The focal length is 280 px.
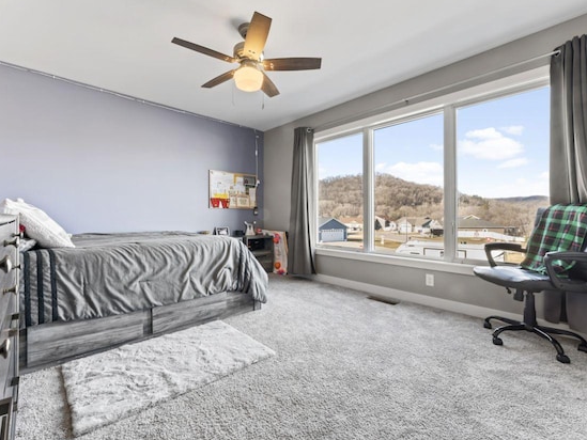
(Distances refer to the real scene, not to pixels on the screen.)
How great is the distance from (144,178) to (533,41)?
426cm

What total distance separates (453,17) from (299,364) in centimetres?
281

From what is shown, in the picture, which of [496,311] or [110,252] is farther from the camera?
[496,311]

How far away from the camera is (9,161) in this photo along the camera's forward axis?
2733 millimetres

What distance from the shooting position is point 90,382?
1.55 meters

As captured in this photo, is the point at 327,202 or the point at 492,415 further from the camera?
the point at 327,202

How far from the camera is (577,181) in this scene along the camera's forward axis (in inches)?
86.6

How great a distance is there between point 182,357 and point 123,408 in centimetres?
50

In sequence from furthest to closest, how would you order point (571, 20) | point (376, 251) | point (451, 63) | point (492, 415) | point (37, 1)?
point (376, 251) → point (451, 63) → point (571, 20) → point (37, 1) → point (492, 415)

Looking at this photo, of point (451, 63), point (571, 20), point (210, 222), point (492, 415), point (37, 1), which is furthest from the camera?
point (210, 222)

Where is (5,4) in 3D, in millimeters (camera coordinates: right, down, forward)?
(-2079, -1553, 1955)

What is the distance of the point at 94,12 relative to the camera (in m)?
2.06

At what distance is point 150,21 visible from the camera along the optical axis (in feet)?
7.20

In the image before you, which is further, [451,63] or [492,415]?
[451,63]

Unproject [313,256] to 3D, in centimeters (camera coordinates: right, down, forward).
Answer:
(28, 54, 419)

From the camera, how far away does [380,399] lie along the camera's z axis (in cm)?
151

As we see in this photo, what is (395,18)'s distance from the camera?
2263 mm

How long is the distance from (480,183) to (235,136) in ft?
11.5

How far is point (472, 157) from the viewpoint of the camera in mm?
2885

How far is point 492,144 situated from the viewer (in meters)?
2.78

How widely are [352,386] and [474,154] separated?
2.48m

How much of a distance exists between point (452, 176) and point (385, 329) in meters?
1.68

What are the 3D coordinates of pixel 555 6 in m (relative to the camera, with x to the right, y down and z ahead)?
(1.92, -1.57, 2.18)
